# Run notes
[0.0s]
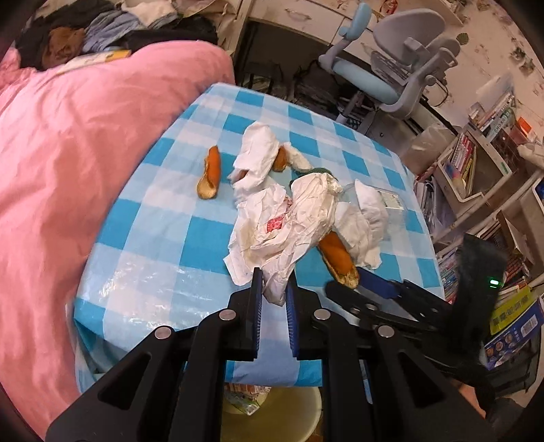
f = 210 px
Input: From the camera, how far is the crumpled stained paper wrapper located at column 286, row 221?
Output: approx. 120 mm
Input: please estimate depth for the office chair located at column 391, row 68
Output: approx. 534 mm
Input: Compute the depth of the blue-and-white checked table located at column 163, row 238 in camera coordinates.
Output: approx. 177 mm
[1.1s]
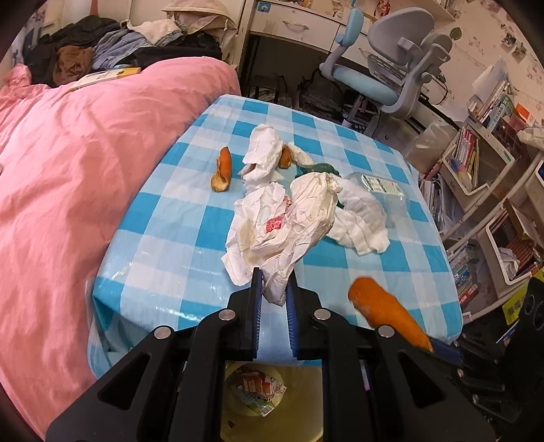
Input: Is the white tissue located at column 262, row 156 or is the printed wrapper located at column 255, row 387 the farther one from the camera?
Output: the printed wrapper
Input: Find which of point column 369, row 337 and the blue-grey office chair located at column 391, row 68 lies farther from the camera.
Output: the blue-grey office chair located at column 391, row 68
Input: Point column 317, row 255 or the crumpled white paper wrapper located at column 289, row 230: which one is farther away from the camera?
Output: point column 317, row 255
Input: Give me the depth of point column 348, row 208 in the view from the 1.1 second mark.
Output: approx. 239 mm
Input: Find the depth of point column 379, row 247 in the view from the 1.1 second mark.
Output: approx. 250 mm
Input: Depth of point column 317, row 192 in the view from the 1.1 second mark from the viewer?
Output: approx. 117 mm
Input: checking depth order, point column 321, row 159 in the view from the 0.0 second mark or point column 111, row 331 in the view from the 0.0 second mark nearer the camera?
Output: point column 111, row 331 in the view from the 0.0 second mark
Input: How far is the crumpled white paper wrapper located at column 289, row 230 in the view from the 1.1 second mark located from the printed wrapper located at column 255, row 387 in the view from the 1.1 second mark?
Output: approx. 491 mm
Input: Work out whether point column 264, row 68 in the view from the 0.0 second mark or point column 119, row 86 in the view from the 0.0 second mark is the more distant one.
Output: point column 264, row 68 in the view from the 0.0 second mark
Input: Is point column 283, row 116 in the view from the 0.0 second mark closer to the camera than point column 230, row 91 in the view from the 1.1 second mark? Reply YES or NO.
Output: YES
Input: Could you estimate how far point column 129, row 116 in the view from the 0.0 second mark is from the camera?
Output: approx. 213 mm
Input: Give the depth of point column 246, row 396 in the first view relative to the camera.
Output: approx. 373 mm
